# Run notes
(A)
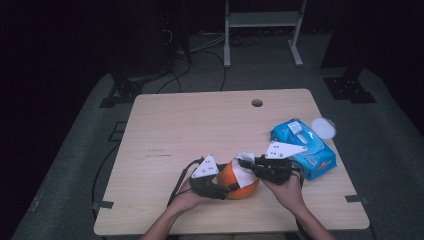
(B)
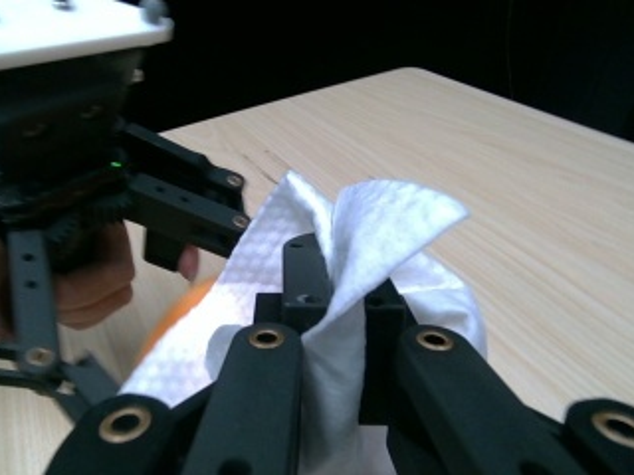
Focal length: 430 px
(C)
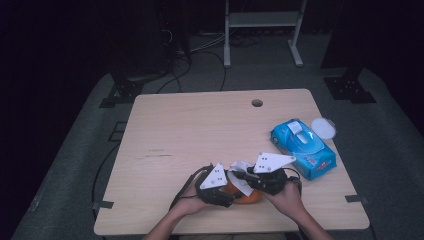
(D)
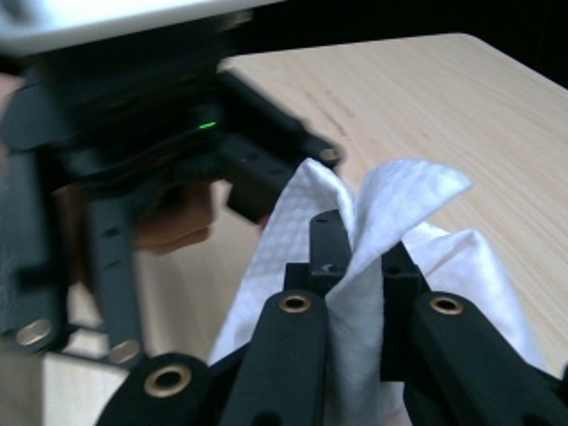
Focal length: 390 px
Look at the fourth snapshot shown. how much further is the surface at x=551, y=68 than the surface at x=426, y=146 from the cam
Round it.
96 cm

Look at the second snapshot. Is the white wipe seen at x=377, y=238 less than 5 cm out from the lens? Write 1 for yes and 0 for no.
0

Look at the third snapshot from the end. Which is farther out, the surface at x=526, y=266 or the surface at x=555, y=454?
the surface at x=526, y=266

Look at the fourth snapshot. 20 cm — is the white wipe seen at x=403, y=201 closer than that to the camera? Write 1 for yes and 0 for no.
1

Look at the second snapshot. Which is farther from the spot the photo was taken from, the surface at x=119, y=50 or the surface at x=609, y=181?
the surface at x=609, y=181

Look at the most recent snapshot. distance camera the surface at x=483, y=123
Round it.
41 cm

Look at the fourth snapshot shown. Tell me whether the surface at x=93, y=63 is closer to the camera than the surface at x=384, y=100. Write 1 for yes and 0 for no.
1

